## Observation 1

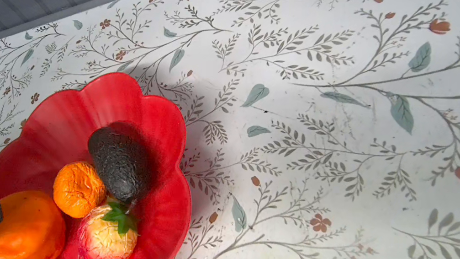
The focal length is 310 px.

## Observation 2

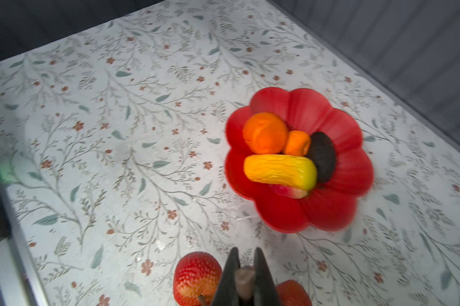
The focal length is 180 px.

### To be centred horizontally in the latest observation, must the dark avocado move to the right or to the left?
Left.

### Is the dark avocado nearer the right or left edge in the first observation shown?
Left.

